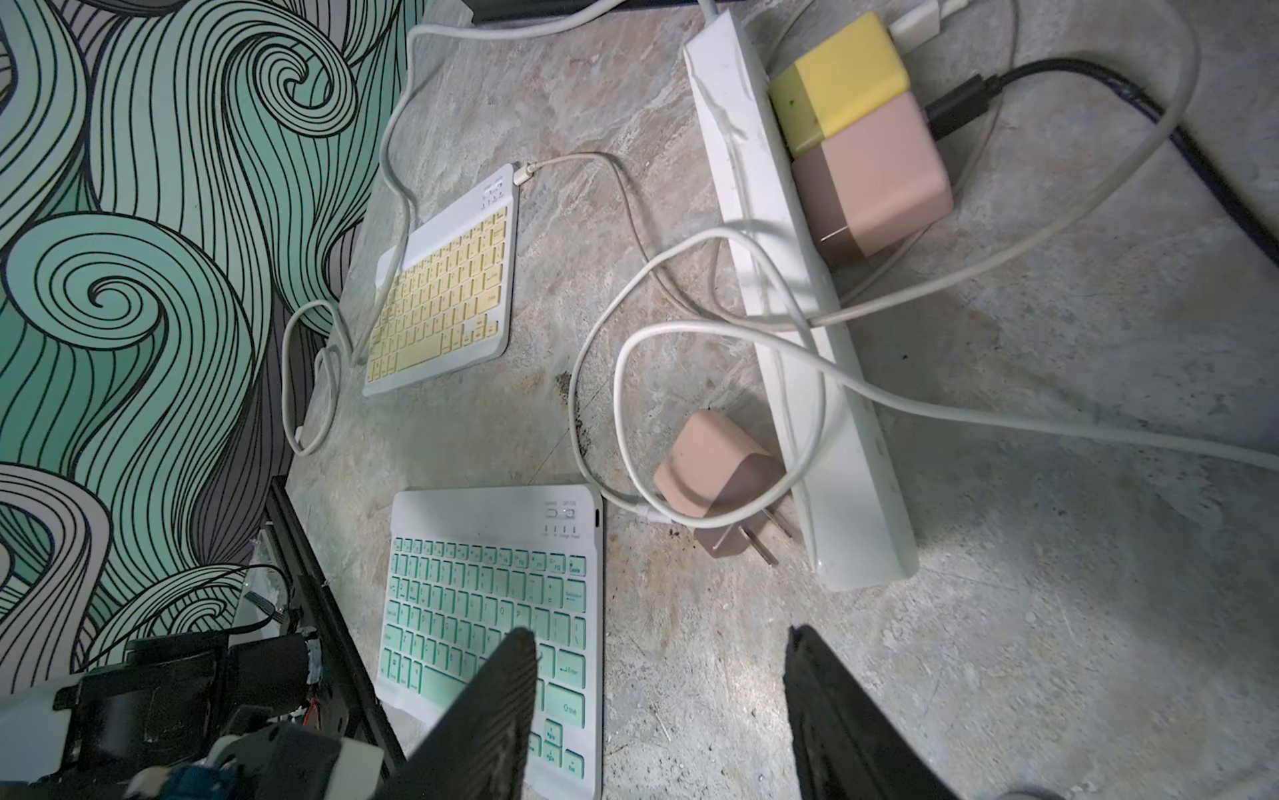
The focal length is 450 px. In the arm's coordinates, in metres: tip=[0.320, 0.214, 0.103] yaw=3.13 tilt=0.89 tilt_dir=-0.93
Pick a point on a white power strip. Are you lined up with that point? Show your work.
White power strip: pixel (854, 521)
Going straight down, the gripper lands at: (811, 581)
Error right in the picture ≈ 0.028 m
Error up in the picture ≈ 0.024 m
Picture right, in the arm's axes = (cos(yaw), sin(yaw)) = (cos(3.13), sin(3.13)) = (-1.000, 0.012)
Picture up, in the arm's axes = (-sin(yaw), cos(yaw)) = (-0.012, -1.000)
Move = error right × picture right + error up × picture up = 0.028 × (-1.000, 0.012) + 0.024 × (-0.012, -1.000) = (-0.028, -0.024) m
Goal = tip + move = (0.320, 0.214) + (-0.028, -0.024) = (0.292, 0.190) m
Length of the move = √((-0.028)² + (-0.024)²) = 0.037 m
Lined up (within 0.02 m)? 0.037 ≥ 0.02, so no
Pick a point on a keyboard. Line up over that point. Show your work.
Keyboard: pixel (495, 554)
Going straight down, the gripper lands at: (811, 581)
Error right in the picture ≈ -0.206 m
Error up in the picture ≈ -0.007 m (measured in the arm's xy plane; from this camera angle, the point appears above the landing spot)
Picture right, in the arm's axes = (cos(yaw), sin(yaw)) = (cos(3.13), sin(3.13)) = (-1.000, 0.012)
Picture up, in the arm's axes = (-sin(yaw), cos(yaw)) = (-0.012, -1.000)
Move = error right × picture right + error up × picture up = -0.206 × (-1.000, 0.012) + (-0.007) × (-0.012, -1.000) = (0.206, 0.005) m
Goal = tip + move = (0.320, 0.214) + (0.206, 0.005) = (0.526, 0.219) m
Length of the move = √(0.206² + 0.005²) = 0.206 m
Lined up before moving (within 0.02 m)? 0.206 ≥ 0.02, so no
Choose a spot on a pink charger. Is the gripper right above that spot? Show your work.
Pink charger: pixel (872, 179)
Going straight down, the gripper lands at: (811, 581)
Error right in the picture ≈ 0.037 m
Error up in the picture ≈ 0.133 m
Picture right, in the arm's axes = (cos(yaw), sin(yaw)) = (cos(3.13), sin(3.13)) = (-1.000, 0.012)
Picture up, in the arm's axes = (-sin(yaw), cos(yaw)) = (-0.012, -1.000)
Move = error right × picture right + error up × picture up = 0.037 × (-1.000, 0.012) + 0.133 × (-0.012, -1.000) = (-0.039, -0.133) m
Goal = tip + move = (0.320, 0.214) + (-0.039, -0.133) = (0.281, 0.081) m
Length of the move = √((-0.039)² + (-0.133)²) = 0.139 m
Lined up (within 0.02 m)? 0.139 ≥ 0.02, so no
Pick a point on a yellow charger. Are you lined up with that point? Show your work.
Yellow charger: pixel (850, 73)
Going straight down, the gripper lands at: (811, 581)
Error right in the picture ≈ 0.033 m
Error up in the picture ≈ 0.178 m
Picture right, in the arm's axes = (cos(yaw), sin(yaw)) = (cos(3.13), sin(3.13)) = (-1.000, 0.012)
Picture up, in the arm's axes = (-sin(yaw), cos(yaw)) = (-0.012, -1.000)
Move = error right × picture right + error up × picture up = 0.033 × (-1.000, 0.012) + 0.178 × (-0.012, -1.000) = (-0.035, -0.178) m
Goal = tip + move = (0.320, 0.214) + (-0.035, -0.178) = (0.285, 0.036) m
Length of the move = √((-0.035)² + (-0.178)²) = 0.181 m
Lined up (within 0.02 m)? 0.181 ≥ 0.02, so no
